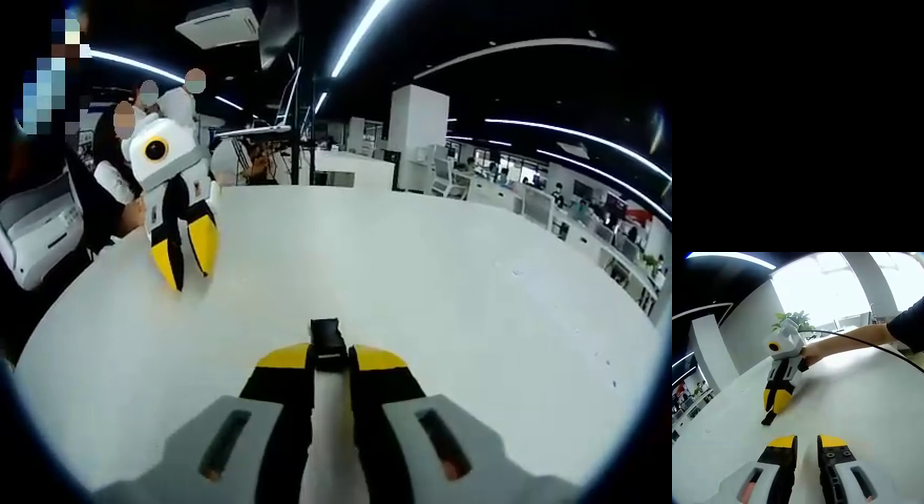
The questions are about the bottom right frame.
Of the spot at [811, 377] and the spot at [723, 337], the one farther from the camera is the spot at [723, 337].
Relative to the camera, the spot at [732, 322] sits at a depth of 2.5 meters.
The nearer to the camera, of the spot at [828, 406] and the spot at [764, 356], is the spot at [828, 406].
Looking through the camera, the spot at [836, 322] is about 1.3 meters away.
The 3D distance between the spot at [764, 356] and the spot at [723, 337] comes to 1.6 meters.
A straight line from the spot at [836, 322] to the spot at [732, 322] would be 2.8 meters long.
